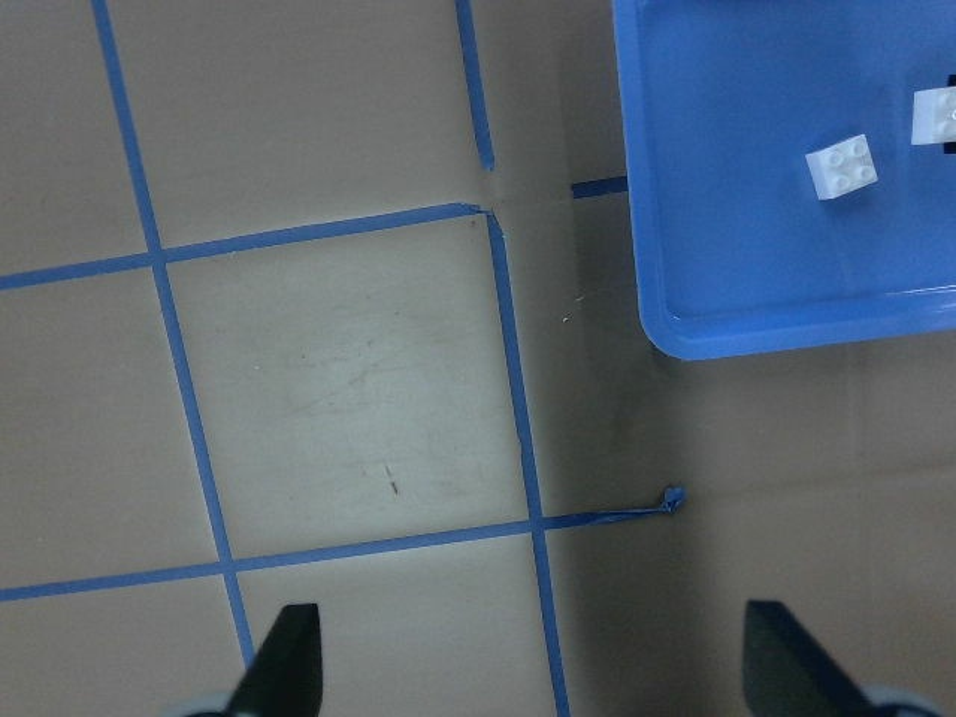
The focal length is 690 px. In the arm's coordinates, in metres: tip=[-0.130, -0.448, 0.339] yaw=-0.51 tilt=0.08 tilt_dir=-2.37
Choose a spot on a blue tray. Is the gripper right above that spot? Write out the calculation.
Blue tray: pixel (738, 88)
Going straight down, the gripper lands at: (510, 352)
Gap right in the picture ~ 0.155 m
Gap up in the picture ~ 0.178 m
Picture right, in the arm's axes = (cos(yaw), sin(yaw)) = (cos(-0.51), sin(-0.51)) = (0.873, -0.488)
Picture up, in the arm's axes = (-sin(yaw), cos(yaw)) = (0.488, 0.873)
Move = gap right * picture right + gap up * picture up = 0.155 * (0.873, -0.488) + 0.178 * (0.488, 0.873) = (0.222, 0.080) m
Goal = tip + move = (-0.130, -0.448) + (0.222, 0.080) = (0.092, -0.368) m
Length of the move = sqrt(0.222**2 + 0.080**2) = 0.236 m
Lined up (within 0.02 m)? 0.236 >= 0.02, so no
